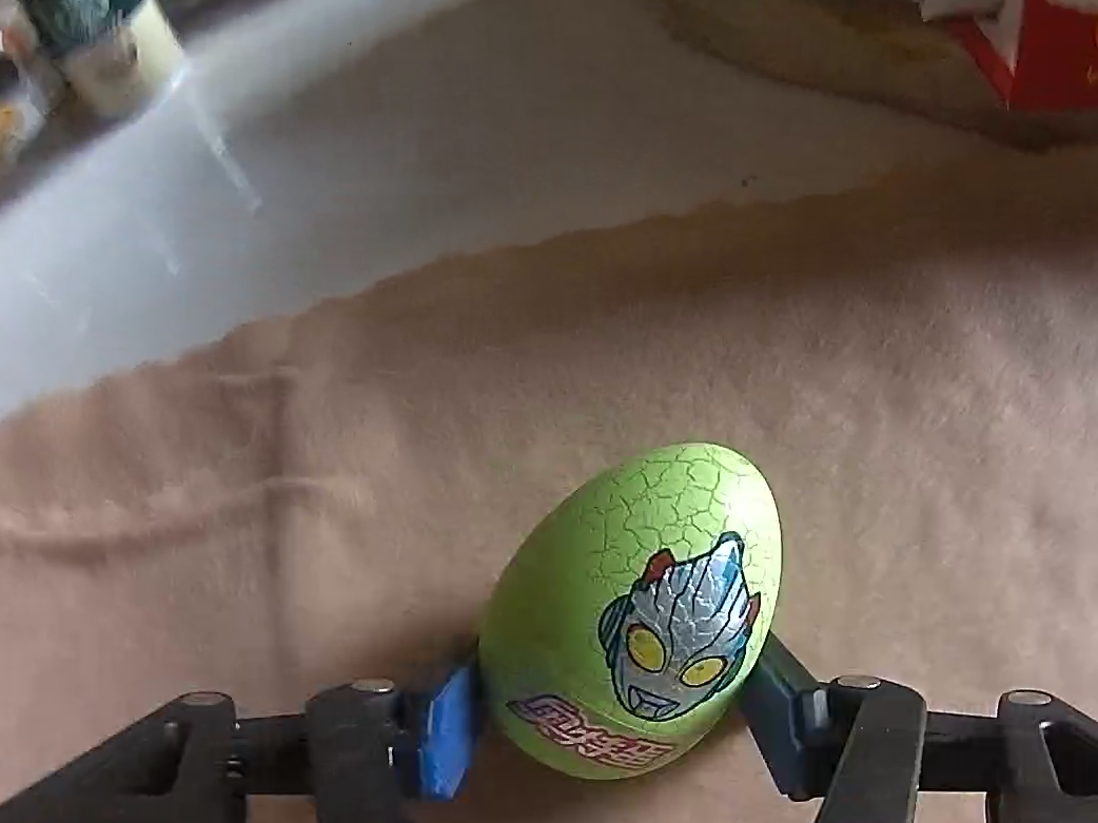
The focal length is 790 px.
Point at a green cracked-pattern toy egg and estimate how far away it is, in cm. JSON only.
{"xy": [627, 616], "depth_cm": 11.2}
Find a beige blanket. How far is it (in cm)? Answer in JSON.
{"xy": [1025, 408], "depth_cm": 17.8}
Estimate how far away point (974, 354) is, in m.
0.184
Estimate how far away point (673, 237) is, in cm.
20.8
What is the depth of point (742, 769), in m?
0.157
